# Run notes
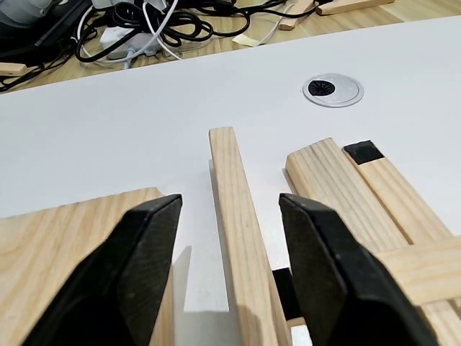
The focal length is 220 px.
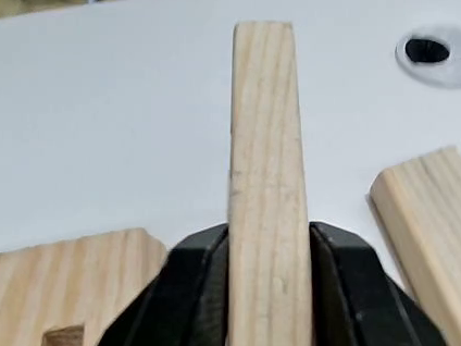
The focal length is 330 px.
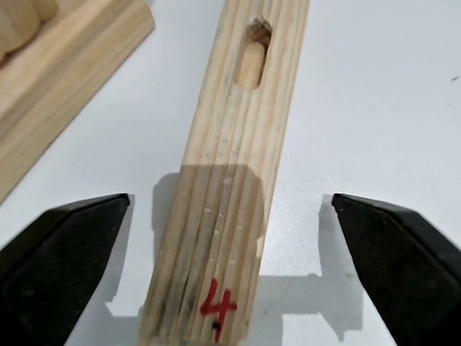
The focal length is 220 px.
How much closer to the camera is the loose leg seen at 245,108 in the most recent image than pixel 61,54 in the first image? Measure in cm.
27.1cm
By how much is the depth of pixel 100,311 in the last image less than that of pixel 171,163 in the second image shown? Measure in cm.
8.4cm
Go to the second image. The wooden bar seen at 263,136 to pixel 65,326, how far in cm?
8.8cm
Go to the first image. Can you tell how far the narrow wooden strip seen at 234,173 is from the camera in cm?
14.5cm
